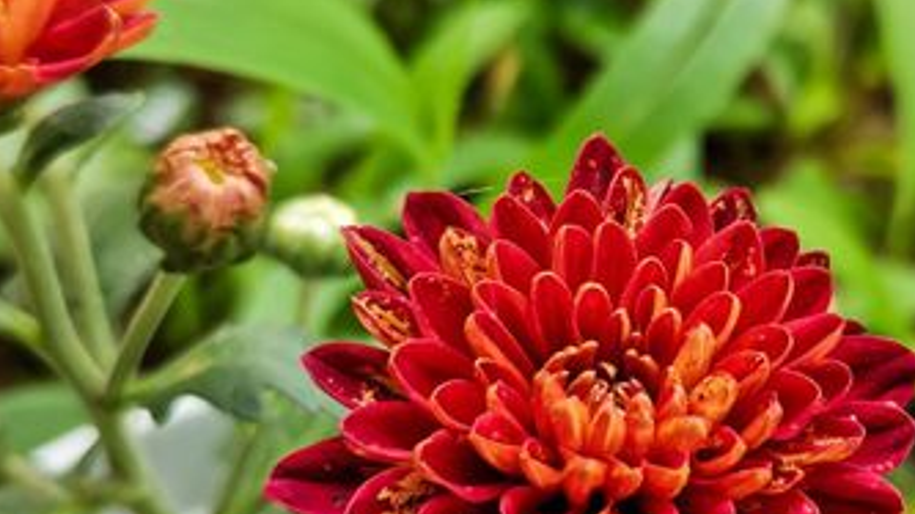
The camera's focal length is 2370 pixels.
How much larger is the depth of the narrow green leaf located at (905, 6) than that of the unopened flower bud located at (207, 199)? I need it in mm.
~161 mm

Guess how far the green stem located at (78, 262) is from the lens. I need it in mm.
~263 mm

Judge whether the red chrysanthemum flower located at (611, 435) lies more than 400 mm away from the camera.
no

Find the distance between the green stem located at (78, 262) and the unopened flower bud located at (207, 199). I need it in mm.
~25 mm

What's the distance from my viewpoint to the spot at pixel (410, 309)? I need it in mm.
~221 mm

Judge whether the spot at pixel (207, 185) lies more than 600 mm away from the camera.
no

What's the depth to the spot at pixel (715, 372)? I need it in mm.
~218 mm

